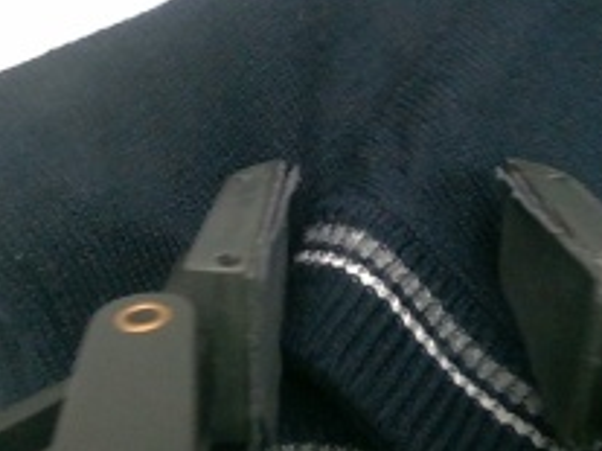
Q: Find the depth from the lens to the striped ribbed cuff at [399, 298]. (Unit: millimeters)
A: 95 mm
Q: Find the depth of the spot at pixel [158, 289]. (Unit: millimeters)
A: 100 mm
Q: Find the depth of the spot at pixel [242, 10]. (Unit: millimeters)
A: 126 mm
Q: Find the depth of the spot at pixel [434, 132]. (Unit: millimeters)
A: 117 mm
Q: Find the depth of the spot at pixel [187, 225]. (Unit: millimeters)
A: 106 mm
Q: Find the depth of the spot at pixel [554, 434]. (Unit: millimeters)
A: 88 mm
